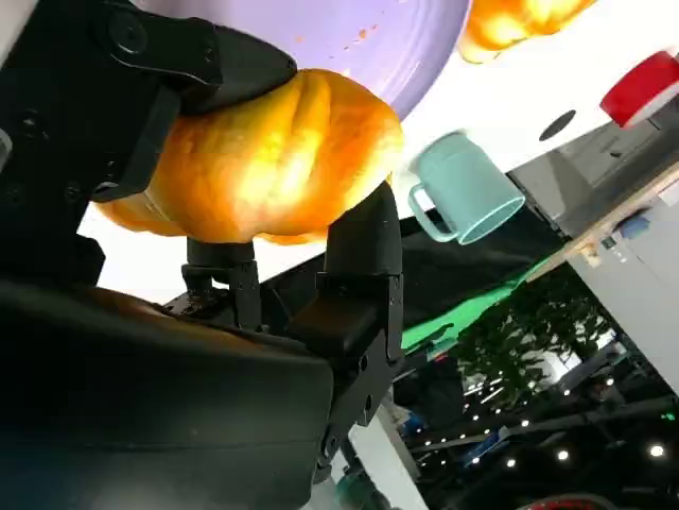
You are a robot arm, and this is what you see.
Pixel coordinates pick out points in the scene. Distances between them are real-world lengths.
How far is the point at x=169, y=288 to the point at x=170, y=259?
5.3 centimetres
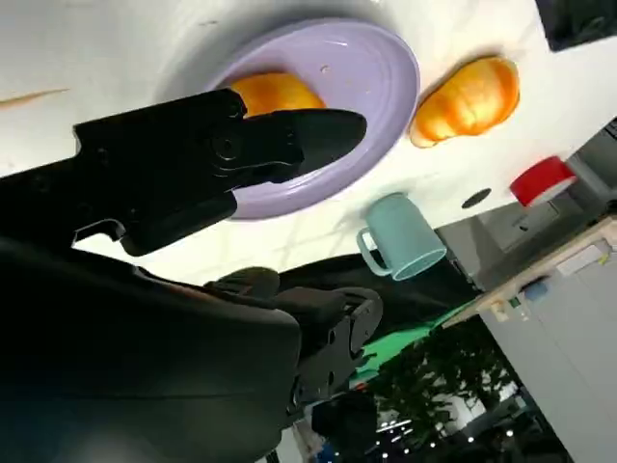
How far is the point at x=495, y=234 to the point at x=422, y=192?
172.1 centimetres
